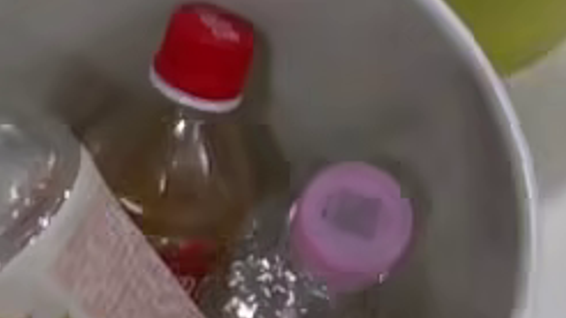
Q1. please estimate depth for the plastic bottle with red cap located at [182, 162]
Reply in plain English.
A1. From the lens, the plastic bottle with red cap located at [182, 162] is about 30.9 centimeters away.

